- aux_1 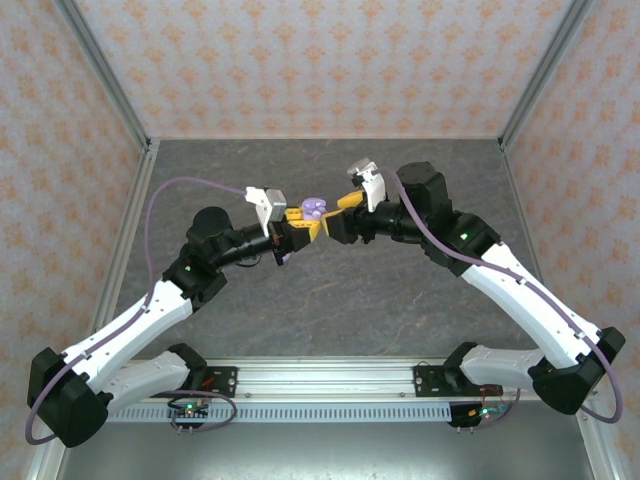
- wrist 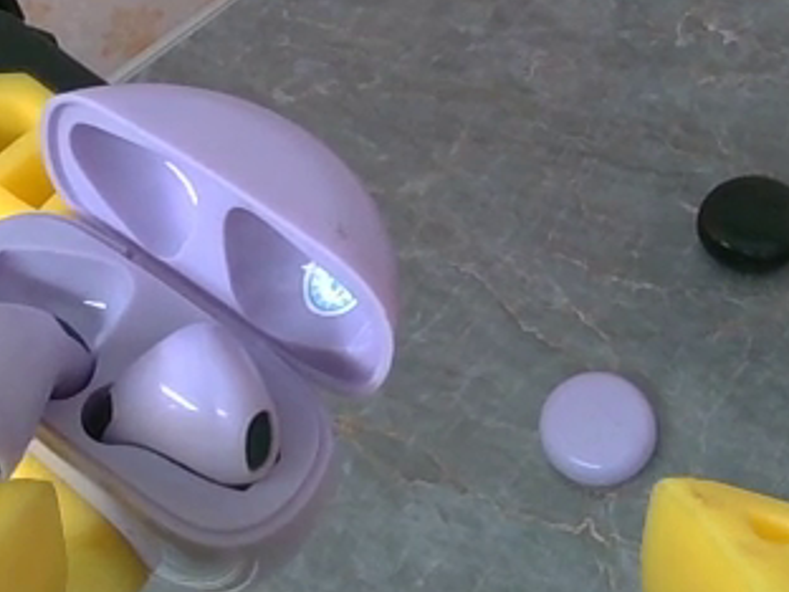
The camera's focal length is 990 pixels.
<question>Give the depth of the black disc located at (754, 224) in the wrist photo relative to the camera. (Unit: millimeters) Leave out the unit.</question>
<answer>455</answer>
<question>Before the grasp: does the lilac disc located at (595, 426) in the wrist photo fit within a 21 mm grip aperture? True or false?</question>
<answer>false</answer>
